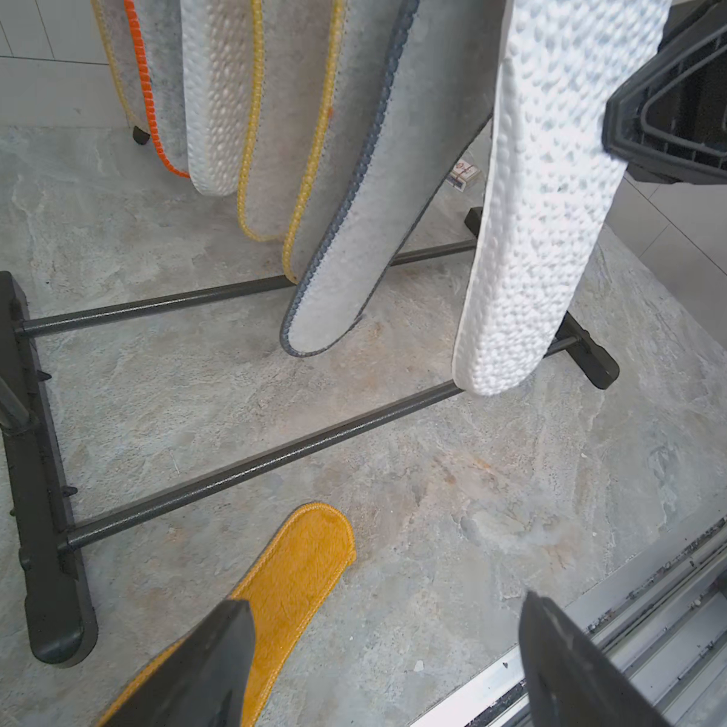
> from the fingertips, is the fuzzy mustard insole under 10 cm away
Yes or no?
no
